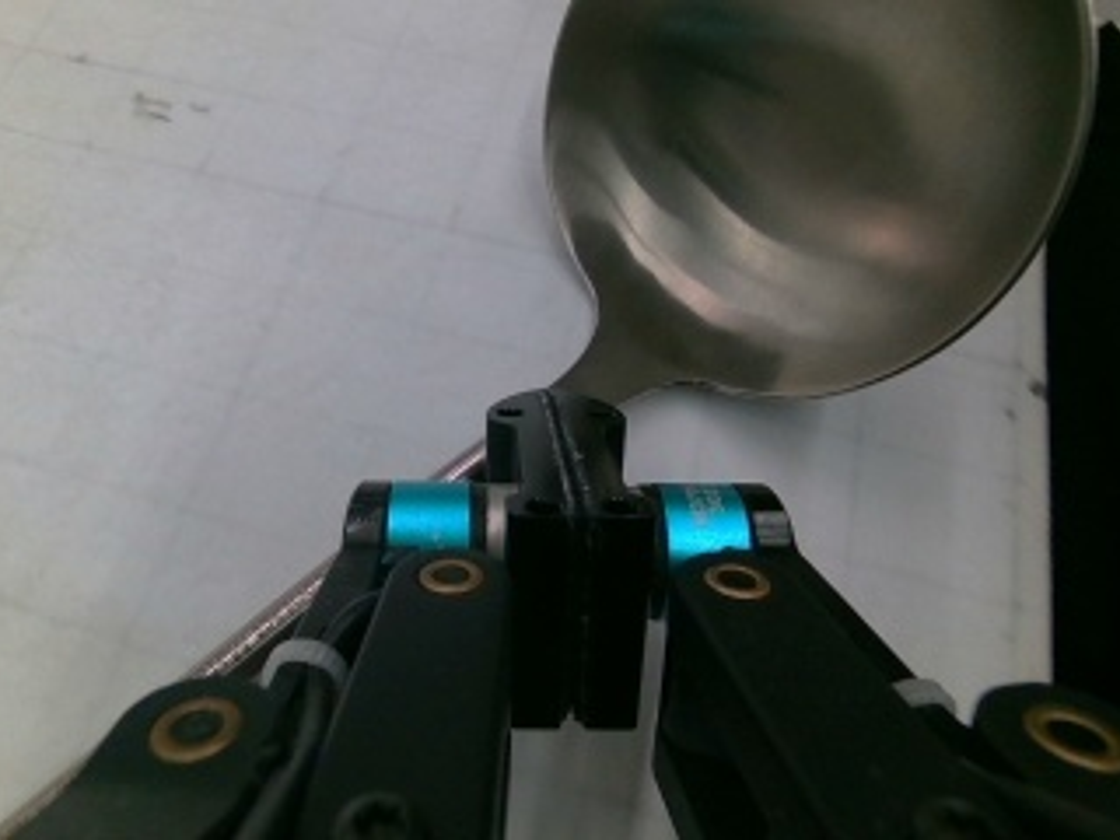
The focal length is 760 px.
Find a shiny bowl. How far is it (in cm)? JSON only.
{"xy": [824, 180], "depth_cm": 9.6}
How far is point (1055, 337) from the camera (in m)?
0.123
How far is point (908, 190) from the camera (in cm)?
9.0
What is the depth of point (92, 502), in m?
0.111
